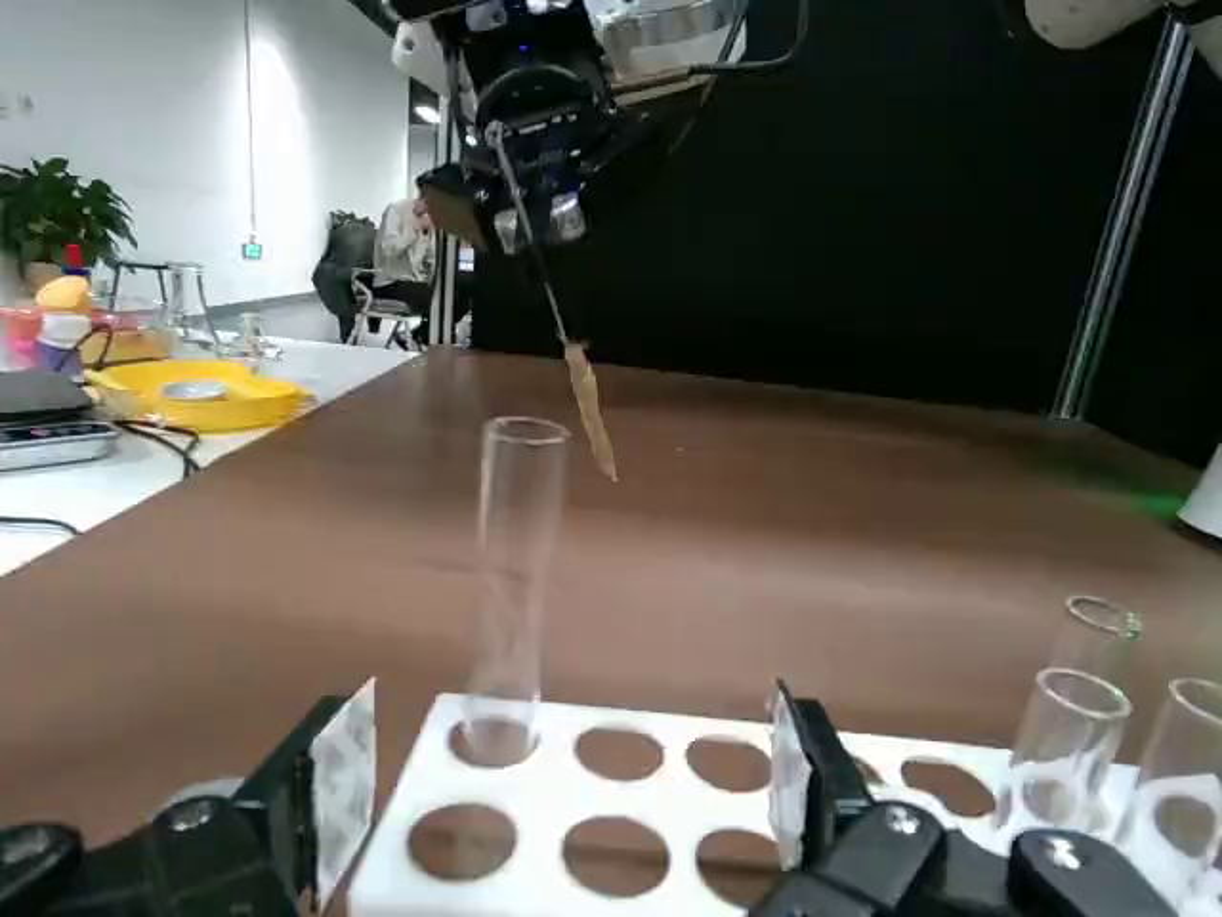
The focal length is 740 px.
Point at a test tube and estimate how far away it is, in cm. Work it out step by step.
Position in the image: (524, 447)
Opposite edges: (491, 765), (528, 420)
Size in the image = sqrt((528 - 491)^2 + (765 - 420)^2) = 347 px
True size ≈ 8.6 cm
Depth = focal length * true size / size in the image = 740 * 8.6 / 347 = 18.3 cm
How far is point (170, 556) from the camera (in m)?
0.46
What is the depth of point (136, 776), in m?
0.29
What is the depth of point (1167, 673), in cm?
45.9
